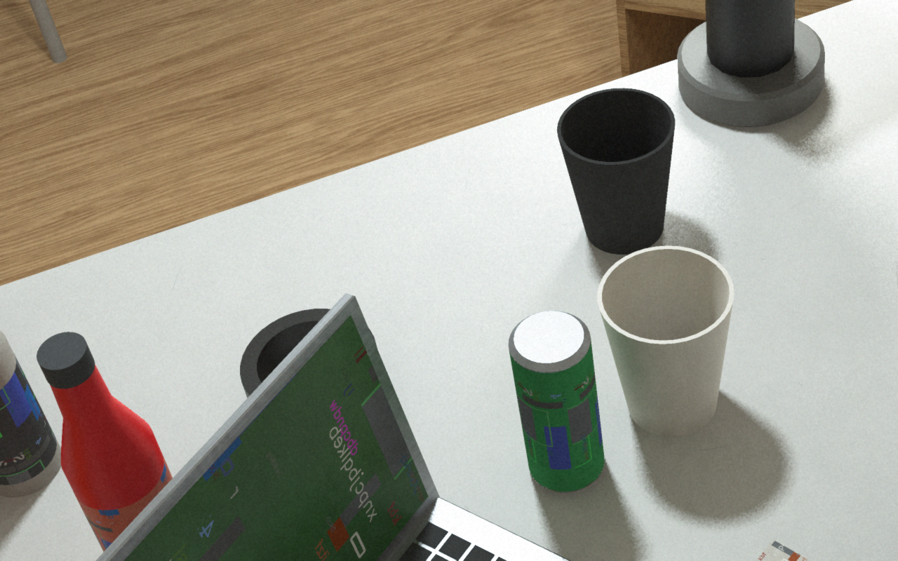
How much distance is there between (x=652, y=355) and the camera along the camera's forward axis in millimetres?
1049

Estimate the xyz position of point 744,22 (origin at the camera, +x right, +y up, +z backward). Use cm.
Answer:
(23.9, 20.9, -129.3)

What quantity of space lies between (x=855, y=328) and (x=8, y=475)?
623 mm

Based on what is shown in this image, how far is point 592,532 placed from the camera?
3.534 ft

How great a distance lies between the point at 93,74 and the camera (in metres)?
2.944

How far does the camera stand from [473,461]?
1.134 m

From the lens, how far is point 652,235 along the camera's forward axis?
4.105 ft

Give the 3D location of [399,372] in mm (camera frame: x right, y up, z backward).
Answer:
(-37, -69, -1203)

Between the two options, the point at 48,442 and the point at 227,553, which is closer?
the point at 227,553

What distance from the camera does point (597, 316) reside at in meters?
1.215

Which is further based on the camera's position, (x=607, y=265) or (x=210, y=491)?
(x=607, y=265)

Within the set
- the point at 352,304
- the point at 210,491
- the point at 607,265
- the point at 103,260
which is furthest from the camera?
the point at 103,260

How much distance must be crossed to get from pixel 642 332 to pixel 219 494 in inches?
13.86

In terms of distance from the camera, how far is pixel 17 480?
3.793ft

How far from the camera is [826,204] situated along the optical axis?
1.265 m

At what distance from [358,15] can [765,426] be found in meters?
1.969

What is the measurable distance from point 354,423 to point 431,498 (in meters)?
0.113
